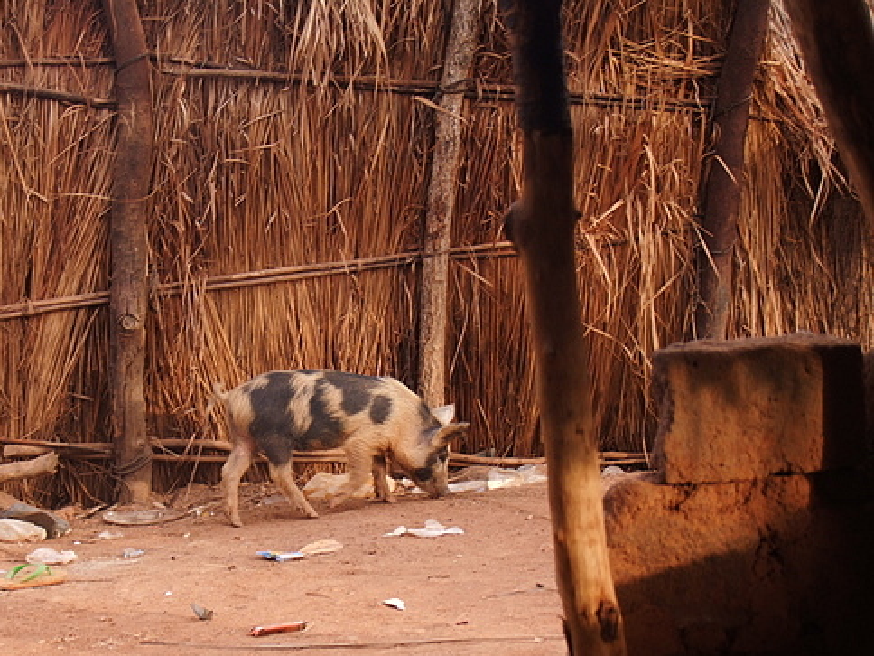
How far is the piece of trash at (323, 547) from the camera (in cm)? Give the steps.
Endpoints: (298, 550), (343, 544)
Actual span: about 24.8 cm
Span in the image = sqrt((343 - 298)^2 + (550 - 544)^2) = 45 px
Focal length: about 1180 px
Distance from the camera = focal length * actual span / span in the image = 1180 * 24.8 / 45 = 650.3 cm
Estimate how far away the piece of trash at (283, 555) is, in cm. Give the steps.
Endpoints: (256, 555), (305, 557)
Actual span: about 26.0 cm
Span in the image = sqrt((305 - 256)^2 + (557 - 555)^2) = 49 px
Distance from the camera = focal length * actual span / span in the image = 1180 * 26.0 / 49 = 626.1 cm
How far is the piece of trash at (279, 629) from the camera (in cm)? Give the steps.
Endpoints: (249, 633), (307, 625)
Actual span: about 24.4 cm
Span in the image = sqrt((307 - 249)^2 + (633 - 625)^2) = 59 px
Distance from the camera = focal length * actual span / span in the image = 1180 * 24.4 / 59 = 488.0 cm
